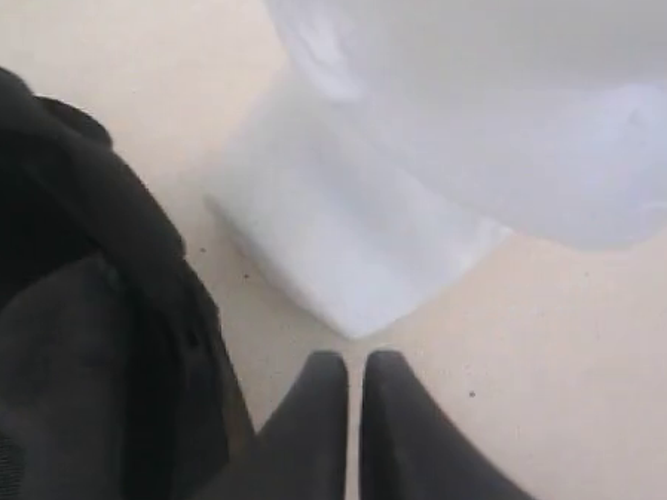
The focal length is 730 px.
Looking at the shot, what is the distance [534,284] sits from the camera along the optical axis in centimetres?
43.1

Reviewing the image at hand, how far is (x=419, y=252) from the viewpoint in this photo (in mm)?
399

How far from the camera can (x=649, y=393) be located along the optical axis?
415 millimetres

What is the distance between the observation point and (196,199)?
0.428 m

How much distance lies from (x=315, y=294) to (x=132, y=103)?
167 mm

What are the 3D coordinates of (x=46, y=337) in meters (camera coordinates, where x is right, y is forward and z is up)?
(-0.105, 0.276, -0.032)

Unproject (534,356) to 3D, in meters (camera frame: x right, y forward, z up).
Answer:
(0.115, 0.416, -0.061)

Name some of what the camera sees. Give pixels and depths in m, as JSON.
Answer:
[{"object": "helmet", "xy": [27, 344], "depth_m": 0.275}]

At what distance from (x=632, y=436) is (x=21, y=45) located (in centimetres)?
42.5

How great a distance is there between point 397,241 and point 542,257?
10.1 cm

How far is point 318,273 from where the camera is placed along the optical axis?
0.390m

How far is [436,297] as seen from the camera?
0.422 meters

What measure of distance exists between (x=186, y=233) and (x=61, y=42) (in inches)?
5.82

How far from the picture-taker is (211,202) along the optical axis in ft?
1.405

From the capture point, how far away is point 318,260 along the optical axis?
0.390m
